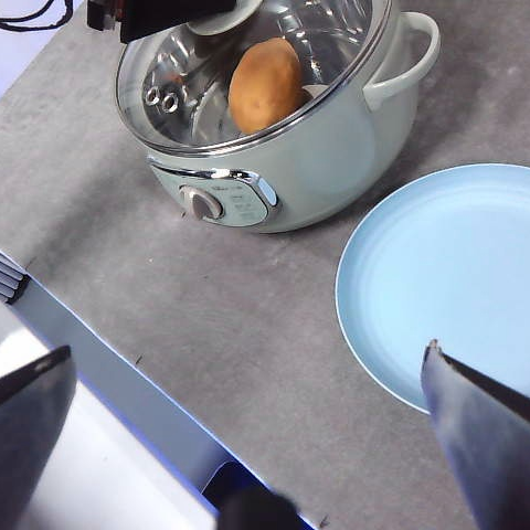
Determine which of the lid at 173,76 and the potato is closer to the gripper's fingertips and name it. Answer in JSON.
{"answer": "potato"}
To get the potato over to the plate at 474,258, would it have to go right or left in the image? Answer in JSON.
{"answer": "right"}
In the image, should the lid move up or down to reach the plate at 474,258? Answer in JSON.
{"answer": "down"}
